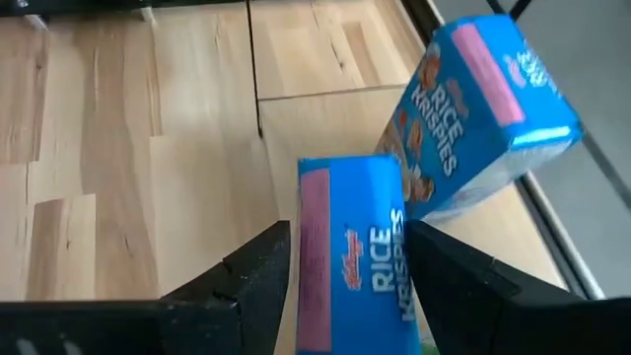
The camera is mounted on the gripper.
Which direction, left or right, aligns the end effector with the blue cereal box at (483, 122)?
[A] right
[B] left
[A] right
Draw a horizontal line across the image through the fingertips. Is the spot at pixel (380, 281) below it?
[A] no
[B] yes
[B] yes
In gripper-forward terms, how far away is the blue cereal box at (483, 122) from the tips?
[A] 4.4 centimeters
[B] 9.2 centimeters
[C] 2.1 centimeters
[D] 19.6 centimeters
[A] 4.4 centimeters
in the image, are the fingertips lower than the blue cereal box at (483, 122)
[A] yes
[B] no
[A] yes
